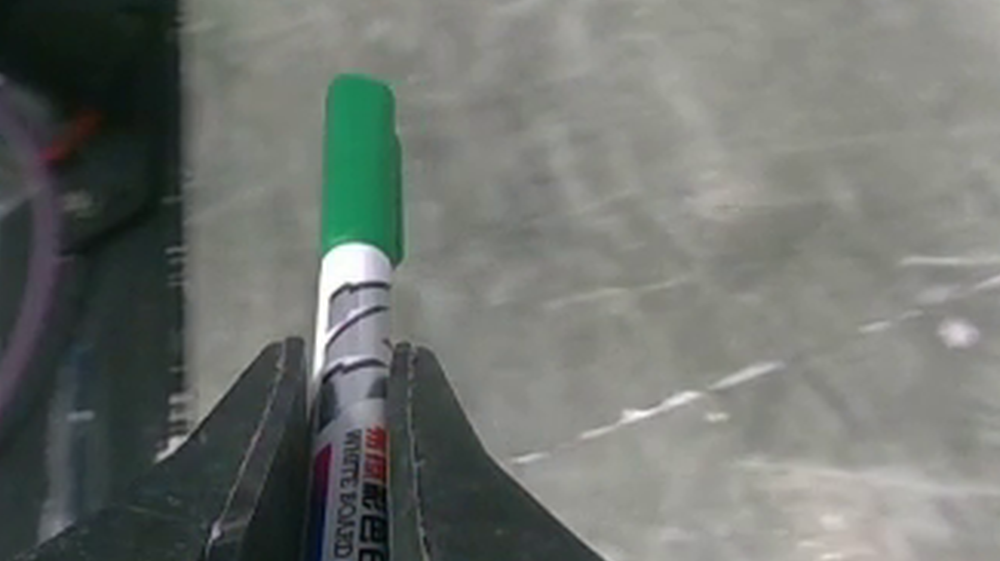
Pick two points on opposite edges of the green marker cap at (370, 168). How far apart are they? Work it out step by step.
Real size ≈ 1.1 cm
Edges: (323, 168), (400, 168)
Apparent size = 400 - 323 = 77 px
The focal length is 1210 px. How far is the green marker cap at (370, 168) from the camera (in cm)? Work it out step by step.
Depth = focal length * real size / apparent size = 1210 * 1.1 / 77 = 17.3 cm
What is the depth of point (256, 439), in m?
0.113
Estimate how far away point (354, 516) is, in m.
0.123
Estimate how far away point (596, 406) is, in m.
0.333
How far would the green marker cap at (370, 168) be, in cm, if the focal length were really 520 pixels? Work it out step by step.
Depth = focal length * real size / apparent size = 520 * 1.1 / 77 = 7.4 cm
